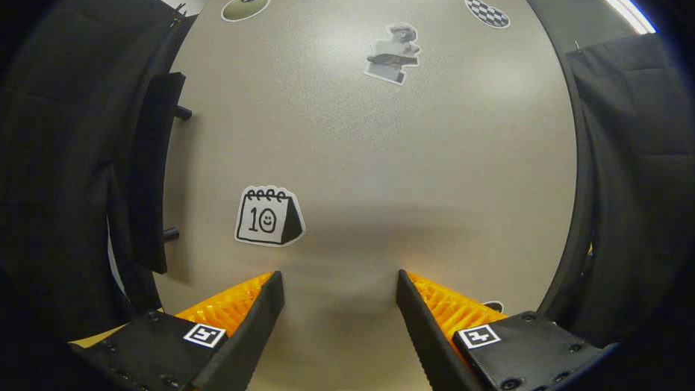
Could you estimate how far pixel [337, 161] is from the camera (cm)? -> 14.5 centimetres.
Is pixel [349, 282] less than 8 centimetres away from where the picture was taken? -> No
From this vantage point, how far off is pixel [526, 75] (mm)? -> I'd say 140 millimetres.
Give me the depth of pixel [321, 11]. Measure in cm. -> 13.9 centimetres from the camera.
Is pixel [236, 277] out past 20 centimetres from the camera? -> No
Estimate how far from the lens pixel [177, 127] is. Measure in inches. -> 5.7 inches, roughly.
